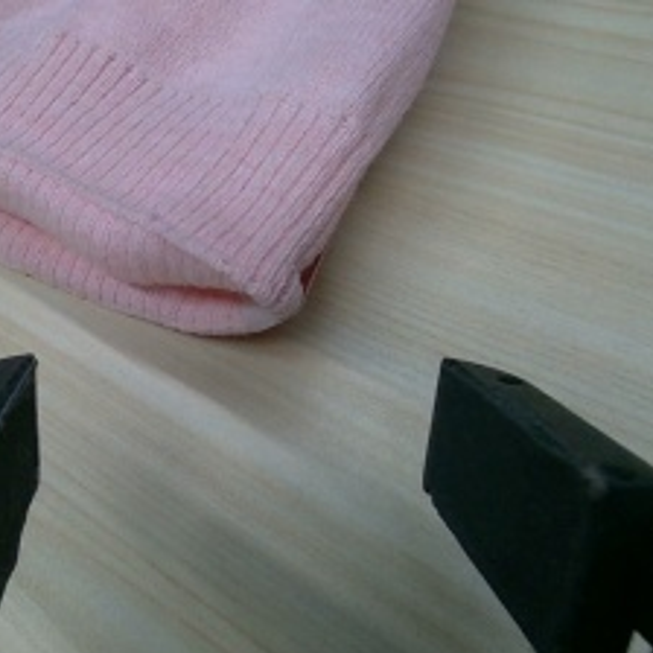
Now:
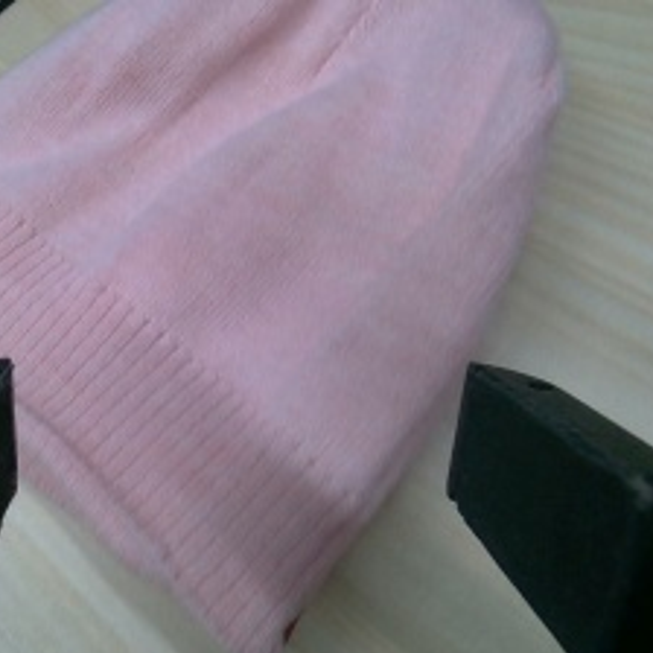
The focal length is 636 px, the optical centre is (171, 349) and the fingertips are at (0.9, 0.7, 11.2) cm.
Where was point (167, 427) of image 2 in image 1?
[146, 135]
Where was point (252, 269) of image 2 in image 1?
[218, 0]
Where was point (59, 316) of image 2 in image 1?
[21, 67]
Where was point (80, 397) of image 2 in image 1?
[48, 132]
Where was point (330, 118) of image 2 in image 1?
out of view
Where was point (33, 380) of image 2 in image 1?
out of view
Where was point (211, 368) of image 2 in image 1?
[184, 91]
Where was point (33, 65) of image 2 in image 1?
out of view
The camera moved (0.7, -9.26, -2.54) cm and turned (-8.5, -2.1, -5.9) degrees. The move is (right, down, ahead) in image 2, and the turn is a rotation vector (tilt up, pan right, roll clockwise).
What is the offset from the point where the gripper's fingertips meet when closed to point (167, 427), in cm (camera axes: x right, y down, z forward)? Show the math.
In image 1: (146, 135)
Lens distortion: small
Corrected for the turn = (146, 135) rotated by (8.5, 2.1, 5.9) degrees = (197, 23)
Shift in y = 23 - 427 = -404 px
Pixels from centre = 23 - 349 = -326 px
Depth = (focal length * move down - pixels from centre * move ahead) / shift = (636 * (-9.26) - (-326) * (-2.54)) / (-404) = (-5889.36 - 828.04) / (-404) = -6717.4 / (-404) = 16.6 cm
Right of the camera = (x - centre x) * depth / focal length = (167 - 171) * 16.6 / 636 = -0.1 cm
Down from the camera = (y - centre y) * depth / focal length = (427 - 349) * 16.6 / 636 = 2.0 cm
From the fingertips = (right, down, depth) - fingertips = (-0.1, 2.0, 16.6) - (0.9, 0.7, 11.2) = (-1.0, 1.3, 5.4) cm
If I closed now, would that point be between the fingertips? no
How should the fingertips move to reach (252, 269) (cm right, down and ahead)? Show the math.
In image 1: (218, 0)
Lens distortion: small
Corrected for the turn = (218, 0) rotated by (8.5, 2.1, 5.9) degrees = (292, -128)
Shift in y = -128 - 269 = -397 px
Pixels from centre = -128 - 349 = -477 px
Depth = (focal length * move down - pixels from centre * move ahead) / shift = (636 * (-9.26) - (-477) * (-2.54)) / (-397) = (-5889.36 - 1211.58) / (-397) = -7100.94 / (-397) = 17.9 cm
Right of the camera = (x - centre x) * depth / focal length = (252 - 171) * 17.9 / 636 = 2.3 cm
Down from the camera = (y - centre y) * depth / focal length = (269 - 349) * 17.9 / 636 = -2.3 cm
From the fingertips = (right, down, depth) - fingertips = (2.3, -2.3, 17.9) - (0.9, 0.7, 11.2) = (1.4, -3.0, 6.7) cm
If I closed now, would that point be between the fingertips? no
